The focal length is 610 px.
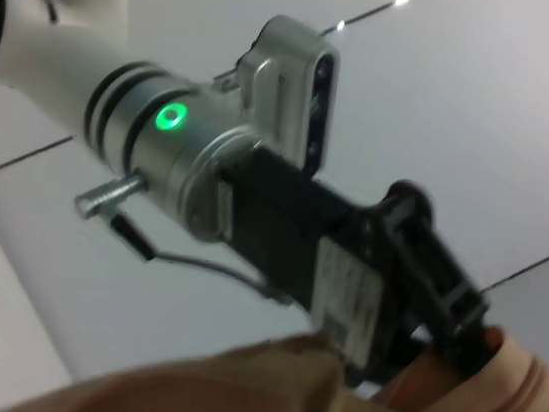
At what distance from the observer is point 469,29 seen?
2.665ft

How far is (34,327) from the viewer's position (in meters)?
0.717

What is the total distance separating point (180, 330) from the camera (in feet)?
2.806

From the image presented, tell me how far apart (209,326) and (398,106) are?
1.321 ft

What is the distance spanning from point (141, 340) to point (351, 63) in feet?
1.546

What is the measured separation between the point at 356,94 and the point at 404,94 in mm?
67

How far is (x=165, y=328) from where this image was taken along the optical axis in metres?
0.850

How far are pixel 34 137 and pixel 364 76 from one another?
0.424 meters

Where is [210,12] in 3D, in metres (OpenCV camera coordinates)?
(-0.079, -0.239, 0.753)

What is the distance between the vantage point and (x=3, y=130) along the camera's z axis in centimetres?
73.5

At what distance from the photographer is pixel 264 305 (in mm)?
869

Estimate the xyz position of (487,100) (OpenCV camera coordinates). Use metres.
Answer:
(0.292, -0.146, 0.841)

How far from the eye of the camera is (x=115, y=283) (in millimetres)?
821

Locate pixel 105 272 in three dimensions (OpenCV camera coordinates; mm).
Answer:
(-224, 88, 814)

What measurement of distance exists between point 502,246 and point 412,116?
0.801ft

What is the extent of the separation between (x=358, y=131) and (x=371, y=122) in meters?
0.022

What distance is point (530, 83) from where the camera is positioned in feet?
2.768

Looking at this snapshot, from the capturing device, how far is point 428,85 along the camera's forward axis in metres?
0.825
